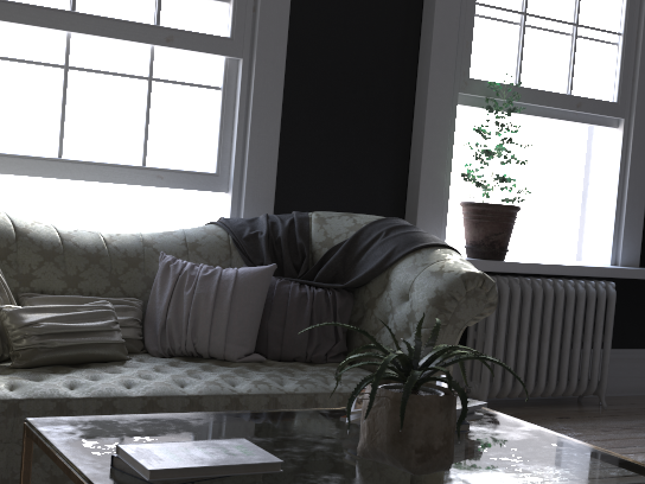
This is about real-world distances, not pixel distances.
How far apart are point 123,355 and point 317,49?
2.33 metres

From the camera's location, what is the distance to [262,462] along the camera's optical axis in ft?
7.52

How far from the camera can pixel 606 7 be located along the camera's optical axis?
6825 mm

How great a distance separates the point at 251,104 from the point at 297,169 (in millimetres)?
501

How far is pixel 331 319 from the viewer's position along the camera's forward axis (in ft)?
15.9

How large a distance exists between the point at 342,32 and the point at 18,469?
327 centimetres

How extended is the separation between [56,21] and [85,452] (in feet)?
10.5

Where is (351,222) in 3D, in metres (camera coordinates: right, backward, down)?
(0.14, -5.13, -0.10)

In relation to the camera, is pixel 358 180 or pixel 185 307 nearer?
pixel 185 307

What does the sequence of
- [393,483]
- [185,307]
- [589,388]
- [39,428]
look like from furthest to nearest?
[589,388], [185,307], [39,428], [393,483]

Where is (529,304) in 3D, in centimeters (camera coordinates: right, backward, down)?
(126, -632, 38)

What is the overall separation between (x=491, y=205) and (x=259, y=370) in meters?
2.26

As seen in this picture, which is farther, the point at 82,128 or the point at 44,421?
the point at 82,128

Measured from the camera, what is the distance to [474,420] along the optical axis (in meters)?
3.18

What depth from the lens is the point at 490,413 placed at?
331cm

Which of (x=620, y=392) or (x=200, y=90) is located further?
(x=620, y=392)

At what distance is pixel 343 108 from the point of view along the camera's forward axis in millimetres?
6067

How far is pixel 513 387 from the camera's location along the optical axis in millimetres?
6379

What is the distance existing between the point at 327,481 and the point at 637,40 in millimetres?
5383

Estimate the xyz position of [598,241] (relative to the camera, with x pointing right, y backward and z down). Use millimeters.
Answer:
(1921, -7226, -4)

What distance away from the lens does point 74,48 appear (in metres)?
5.31

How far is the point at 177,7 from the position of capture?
5480 millimetres

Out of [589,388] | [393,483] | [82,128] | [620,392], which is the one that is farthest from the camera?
[620,392]
